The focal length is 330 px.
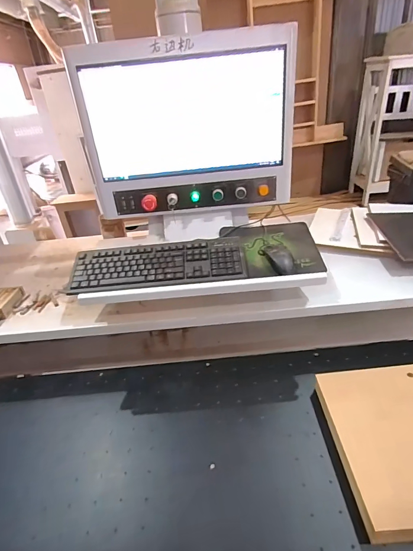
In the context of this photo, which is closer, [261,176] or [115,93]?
[115,93]

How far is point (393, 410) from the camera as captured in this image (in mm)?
692

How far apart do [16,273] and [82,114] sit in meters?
0.605

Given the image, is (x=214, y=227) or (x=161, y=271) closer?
(x=161, y=271)

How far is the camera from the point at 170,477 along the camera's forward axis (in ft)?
2.158

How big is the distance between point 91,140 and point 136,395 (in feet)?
2.167

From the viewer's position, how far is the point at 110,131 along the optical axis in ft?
2.720

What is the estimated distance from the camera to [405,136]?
1.958 meters

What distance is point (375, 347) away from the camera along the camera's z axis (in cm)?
86.5

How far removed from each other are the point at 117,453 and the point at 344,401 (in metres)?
0.500

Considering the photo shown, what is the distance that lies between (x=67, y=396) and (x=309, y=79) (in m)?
2.003

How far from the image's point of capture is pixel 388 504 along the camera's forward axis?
0.565 meters

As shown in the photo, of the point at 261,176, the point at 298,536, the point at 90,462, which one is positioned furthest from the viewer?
the point at 261,176

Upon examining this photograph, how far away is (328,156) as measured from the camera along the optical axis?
2.042 metres

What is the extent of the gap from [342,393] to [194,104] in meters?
0.757

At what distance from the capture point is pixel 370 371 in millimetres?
748

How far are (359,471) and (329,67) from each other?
6.587 ft

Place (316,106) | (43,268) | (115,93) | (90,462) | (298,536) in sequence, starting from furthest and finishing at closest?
1. (316,106)
2. (43,268)
3. (115,93)
4. (90,462)
5. (298,536)

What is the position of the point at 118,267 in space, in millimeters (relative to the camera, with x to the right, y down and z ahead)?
(-224, -20, 838)

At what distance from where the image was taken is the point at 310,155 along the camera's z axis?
2087 mm

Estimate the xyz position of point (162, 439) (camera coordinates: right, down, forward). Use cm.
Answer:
(-9.8, 36.5, 73.4)

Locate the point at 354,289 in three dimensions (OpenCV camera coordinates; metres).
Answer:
(0.396, 0.037, 0.882)

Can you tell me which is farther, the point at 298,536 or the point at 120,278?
the point at 120,278
